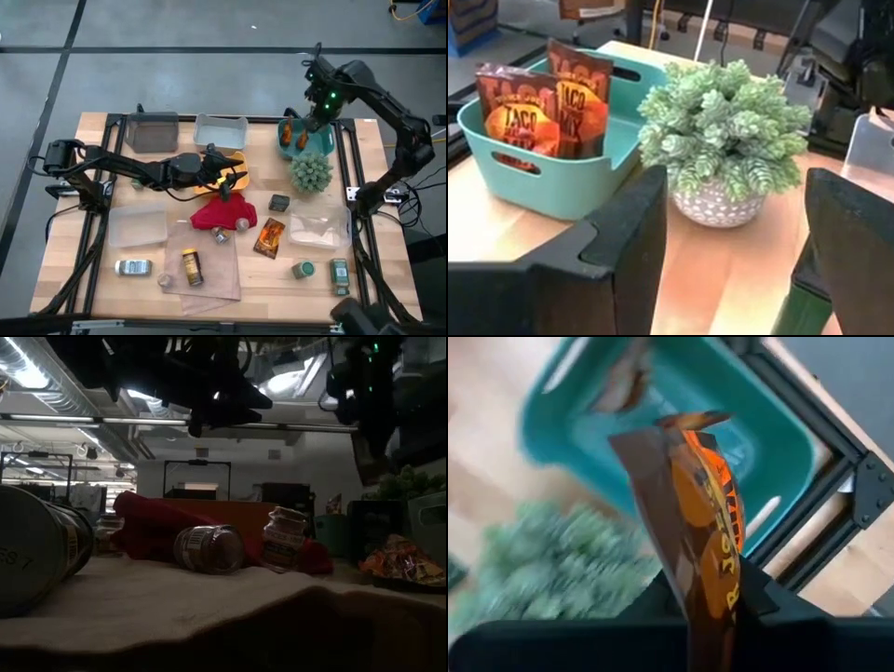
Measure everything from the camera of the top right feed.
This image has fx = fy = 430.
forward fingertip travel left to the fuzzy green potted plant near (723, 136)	8 inches
